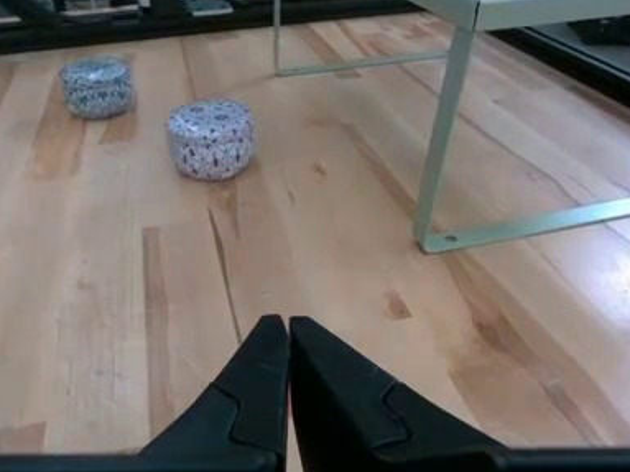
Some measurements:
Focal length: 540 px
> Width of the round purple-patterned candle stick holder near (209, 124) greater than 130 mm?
No.
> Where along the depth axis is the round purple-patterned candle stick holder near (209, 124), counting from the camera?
Approximately 362 mm.
